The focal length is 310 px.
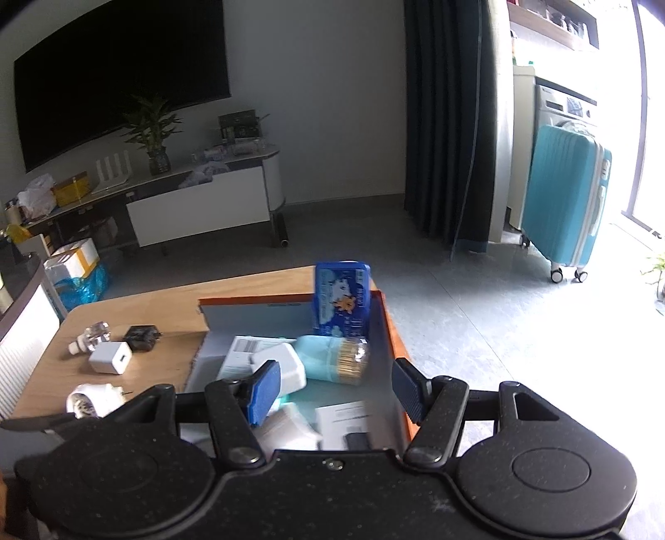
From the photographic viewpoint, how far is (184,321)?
0.396 meters

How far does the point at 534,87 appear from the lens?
994 millimetres

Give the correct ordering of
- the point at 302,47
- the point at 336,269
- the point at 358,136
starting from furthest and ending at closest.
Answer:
the point at 358,136
the point at 302,47
the point at 336,269

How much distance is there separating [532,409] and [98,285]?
1.550 meters

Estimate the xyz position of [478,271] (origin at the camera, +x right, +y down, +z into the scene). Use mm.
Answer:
(564, -83, 1148)

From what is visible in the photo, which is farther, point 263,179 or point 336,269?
point 263,179

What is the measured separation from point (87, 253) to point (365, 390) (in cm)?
140.3

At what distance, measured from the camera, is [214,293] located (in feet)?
1.468

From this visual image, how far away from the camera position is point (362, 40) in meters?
1.134

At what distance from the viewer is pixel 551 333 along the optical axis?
2.734 feet

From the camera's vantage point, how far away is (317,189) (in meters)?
1.584

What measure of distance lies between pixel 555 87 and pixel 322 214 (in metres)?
1.455

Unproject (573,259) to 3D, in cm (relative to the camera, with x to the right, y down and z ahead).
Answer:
(95.0, -12.9, 97.5)

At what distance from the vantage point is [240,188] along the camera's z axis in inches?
43.05

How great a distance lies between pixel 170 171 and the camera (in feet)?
3.727

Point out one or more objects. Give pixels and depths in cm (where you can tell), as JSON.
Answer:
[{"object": "orange-rimmed box", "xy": [389, 328], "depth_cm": 29.4}, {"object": "white charger", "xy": [285, 368]}, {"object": "wooden table", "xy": [137, 382], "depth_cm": 30.5}]

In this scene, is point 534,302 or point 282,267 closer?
point 534,302

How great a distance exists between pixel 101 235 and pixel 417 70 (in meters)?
1.721
